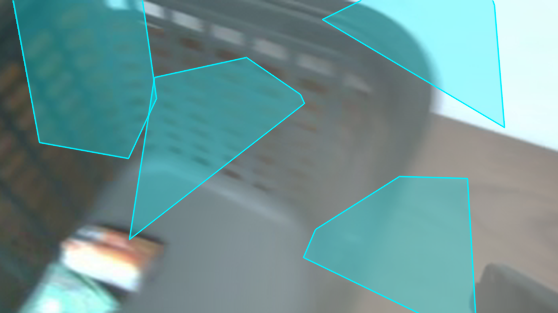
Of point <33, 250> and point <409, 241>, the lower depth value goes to point <33, 250>.
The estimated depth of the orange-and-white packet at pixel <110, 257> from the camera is 450 mm.
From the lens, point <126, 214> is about 525 mm away.
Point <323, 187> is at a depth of 460 mm.
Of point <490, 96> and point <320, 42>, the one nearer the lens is point <320, 42>.
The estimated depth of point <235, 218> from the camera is 529 mm.
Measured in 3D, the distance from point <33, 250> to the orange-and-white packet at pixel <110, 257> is 73 mm.
